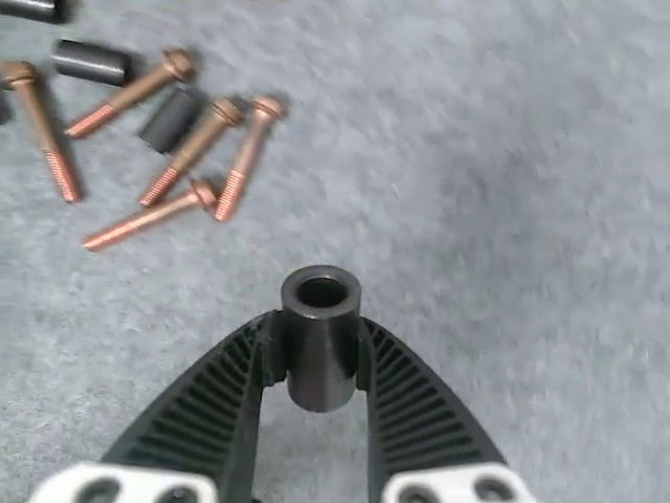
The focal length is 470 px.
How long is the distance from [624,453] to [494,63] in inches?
10.73

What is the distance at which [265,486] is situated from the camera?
0.285m

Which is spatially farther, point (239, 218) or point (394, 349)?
point (239, 218)

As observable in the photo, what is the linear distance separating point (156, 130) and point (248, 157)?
1.97 inches

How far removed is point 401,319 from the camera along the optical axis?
293mm

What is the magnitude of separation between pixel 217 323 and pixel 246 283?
29 millimetres

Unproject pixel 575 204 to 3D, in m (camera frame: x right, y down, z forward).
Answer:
(0.148, -0.030, 0.306)

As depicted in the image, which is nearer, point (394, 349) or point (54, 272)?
point (394, 349)

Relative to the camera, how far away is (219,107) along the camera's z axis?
0.257 meters

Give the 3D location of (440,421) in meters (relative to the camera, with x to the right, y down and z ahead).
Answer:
(0.018, 0.033, 0.091)

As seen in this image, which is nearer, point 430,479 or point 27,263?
point 430,479

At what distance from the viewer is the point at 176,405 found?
0.303ft

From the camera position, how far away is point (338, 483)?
292mm

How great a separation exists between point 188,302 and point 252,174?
0.083 metres

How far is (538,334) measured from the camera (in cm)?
30.7

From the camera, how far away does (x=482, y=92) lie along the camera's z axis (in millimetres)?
292

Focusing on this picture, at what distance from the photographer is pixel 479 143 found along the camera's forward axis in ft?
0.964

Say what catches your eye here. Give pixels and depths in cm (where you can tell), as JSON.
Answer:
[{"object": "black sleeve", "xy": [319, 304]}, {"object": "loose sleeve", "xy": [170, 117], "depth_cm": 25.5}, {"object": "bolts", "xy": [190, 152], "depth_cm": 25.9}]
